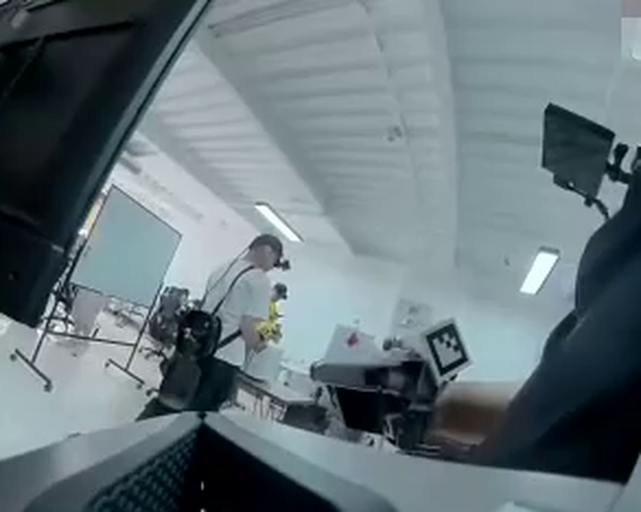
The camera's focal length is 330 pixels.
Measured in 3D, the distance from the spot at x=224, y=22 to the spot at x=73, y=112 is 7.1 feet.
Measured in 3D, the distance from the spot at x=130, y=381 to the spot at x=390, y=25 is 12.1 feet.
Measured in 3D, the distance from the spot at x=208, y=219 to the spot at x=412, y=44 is 11.7 feet.
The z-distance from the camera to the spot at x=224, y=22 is 6.3 feet.
